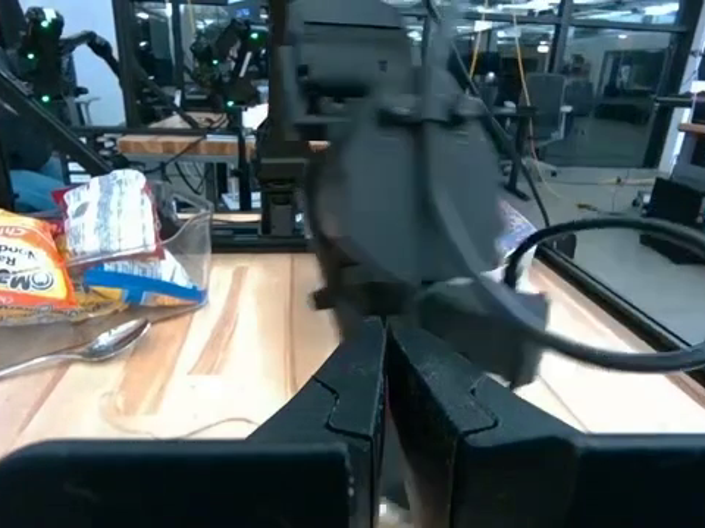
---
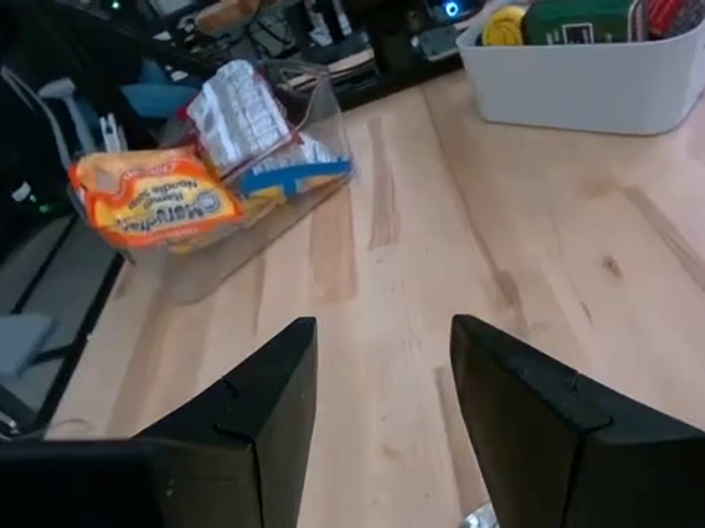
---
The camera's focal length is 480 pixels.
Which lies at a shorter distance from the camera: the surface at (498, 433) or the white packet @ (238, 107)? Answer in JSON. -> {"answer": "surface at (498, 433)"}
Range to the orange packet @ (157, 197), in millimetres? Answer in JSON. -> {"answer_mm": 414}
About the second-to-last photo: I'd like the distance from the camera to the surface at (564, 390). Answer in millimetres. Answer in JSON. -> {"answer_mm": 399}
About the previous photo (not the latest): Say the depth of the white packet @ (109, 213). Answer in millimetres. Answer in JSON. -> {"answer_mm": 471}
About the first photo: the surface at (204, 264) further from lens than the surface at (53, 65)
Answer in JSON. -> {"answer": false}
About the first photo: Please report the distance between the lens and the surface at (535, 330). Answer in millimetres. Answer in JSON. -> {"answer_mm": 163}
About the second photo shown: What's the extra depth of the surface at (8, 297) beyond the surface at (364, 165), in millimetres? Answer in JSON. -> {"answer_mm": 2133}
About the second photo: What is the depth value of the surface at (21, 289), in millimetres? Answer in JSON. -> {"answer_mm": 2645}
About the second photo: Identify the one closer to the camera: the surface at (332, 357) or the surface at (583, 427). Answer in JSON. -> {"answer": "surface at (583, 427)"}
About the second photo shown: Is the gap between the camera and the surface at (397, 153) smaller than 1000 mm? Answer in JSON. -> {"answer": true}
